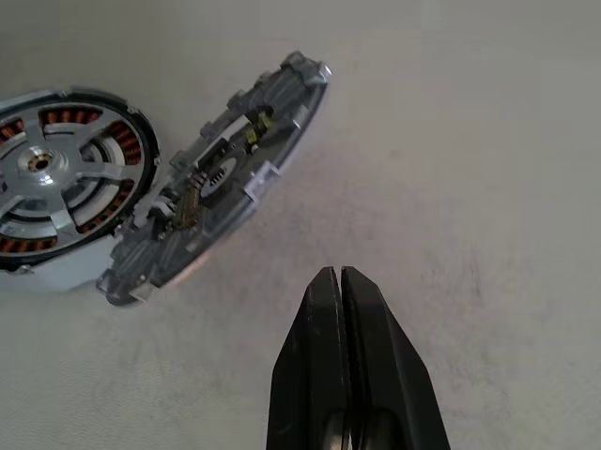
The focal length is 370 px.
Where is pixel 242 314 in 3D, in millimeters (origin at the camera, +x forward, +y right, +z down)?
(149, -22, 37)

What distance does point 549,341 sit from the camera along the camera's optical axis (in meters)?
0.155

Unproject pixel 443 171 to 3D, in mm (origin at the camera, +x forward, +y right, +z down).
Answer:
(197, 79, -28)

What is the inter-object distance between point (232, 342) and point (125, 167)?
0.299 ft

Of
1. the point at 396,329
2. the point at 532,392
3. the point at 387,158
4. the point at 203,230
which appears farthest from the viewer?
the point at 387,158

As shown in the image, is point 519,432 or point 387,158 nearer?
point 519,432

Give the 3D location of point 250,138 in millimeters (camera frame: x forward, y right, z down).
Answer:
(127, -16, -29)

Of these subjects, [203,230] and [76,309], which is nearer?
[203,230]

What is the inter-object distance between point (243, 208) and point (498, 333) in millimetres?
123

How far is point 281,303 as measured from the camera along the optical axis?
0.504 ft

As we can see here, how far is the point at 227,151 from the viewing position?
13.1cm

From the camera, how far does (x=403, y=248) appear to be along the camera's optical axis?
0.171 meters

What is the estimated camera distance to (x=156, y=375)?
137 millimetres

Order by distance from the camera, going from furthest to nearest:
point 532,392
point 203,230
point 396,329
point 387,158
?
point 387,158 → point 532,392 → point 203,230 → point 396,329

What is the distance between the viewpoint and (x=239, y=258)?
16.2cm

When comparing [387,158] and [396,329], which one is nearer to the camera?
[396,329]

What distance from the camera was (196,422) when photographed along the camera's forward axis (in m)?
0.130

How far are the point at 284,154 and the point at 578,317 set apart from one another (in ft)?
0.498

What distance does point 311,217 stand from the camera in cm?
17.7

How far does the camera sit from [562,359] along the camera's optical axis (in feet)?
0.497

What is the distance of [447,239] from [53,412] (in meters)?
0.175

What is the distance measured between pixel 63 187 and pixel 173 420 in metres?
0.106
